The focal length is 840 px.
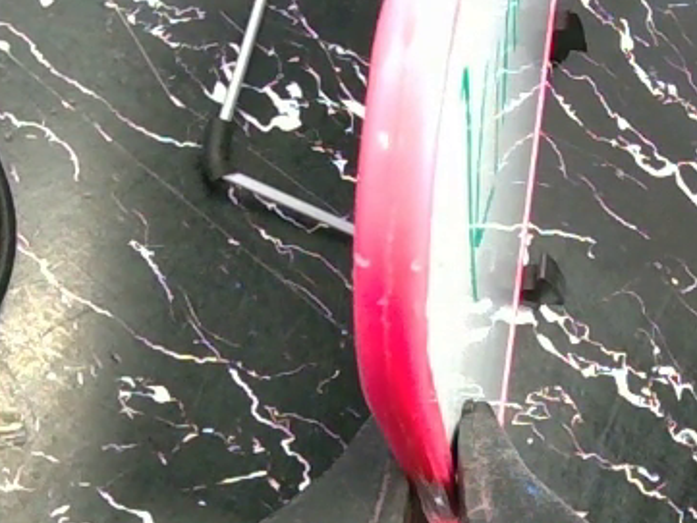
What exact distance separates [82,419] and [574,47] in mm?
318

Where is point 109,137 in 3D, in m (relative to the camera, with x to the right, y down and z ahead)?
(-0.091, -0.047, 0.339)

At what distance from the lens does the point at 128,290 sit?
0.324m

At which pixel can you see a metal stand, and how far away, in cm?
[253, 37], 37.6 cm

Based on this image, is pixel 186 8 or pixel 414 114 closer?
pixel 414 114

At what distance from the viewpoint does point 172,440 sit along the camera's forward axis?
1.028ft

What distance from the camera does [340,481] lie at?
0.099 metres

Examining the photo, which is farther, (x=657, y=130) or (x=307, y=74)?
(x=657, y=130)

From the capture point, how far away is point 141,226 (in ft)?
1.093

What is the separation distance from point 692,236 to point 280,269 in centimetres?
24.6

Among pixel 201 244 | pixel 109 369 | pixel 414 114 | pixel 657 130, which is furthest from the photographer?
pixel 657 130

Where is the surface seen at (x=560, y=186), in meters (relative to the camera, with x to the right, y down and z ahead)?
(0.111, -0.039, 0.427)

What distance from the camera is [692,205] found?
0.463m

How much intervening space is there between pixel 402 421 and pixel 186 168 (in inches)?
10.39

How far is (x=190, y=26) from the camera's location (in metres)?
0.367

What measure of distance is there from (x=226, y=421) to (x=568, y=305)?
18.1 cm

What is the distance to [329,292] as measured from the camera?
356mm

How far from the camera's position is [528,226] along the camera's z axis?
410 millimetres
